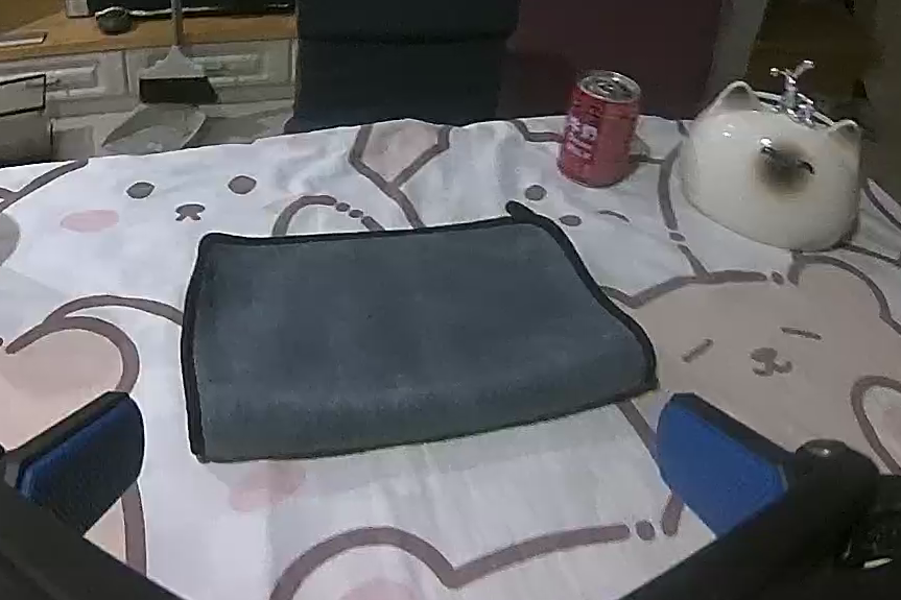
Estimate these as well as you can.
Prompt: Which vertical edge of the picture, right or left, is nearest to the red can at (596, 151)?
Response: right

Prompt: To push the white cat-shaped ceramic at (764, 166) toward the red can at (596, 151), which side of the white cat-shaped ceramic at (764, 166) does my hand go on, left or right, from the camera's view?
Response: right

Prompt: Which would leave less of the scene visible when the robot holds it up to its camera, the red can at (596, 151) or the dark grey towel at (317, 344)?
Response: the dark grey towel

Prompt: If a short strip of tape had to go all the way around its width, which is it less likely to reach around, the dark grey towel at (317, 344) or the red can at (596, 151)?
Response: the dark grey towel

